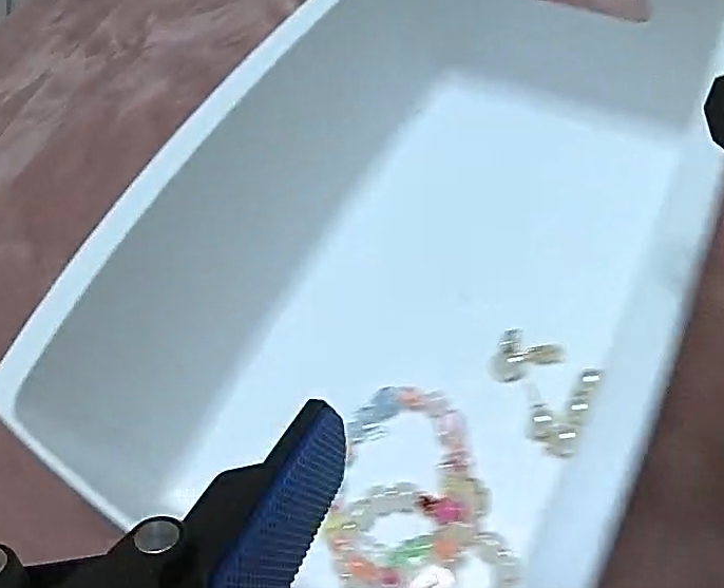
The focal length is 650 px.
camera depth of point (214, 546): 8 cm
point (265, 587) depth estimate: 9 cm
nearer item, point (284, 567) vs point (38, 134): Point (284, 567)
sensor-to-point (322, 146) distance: 29 cm
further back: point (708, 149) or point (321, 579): Point (321, 579)
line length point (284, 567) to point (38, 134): 56 cm
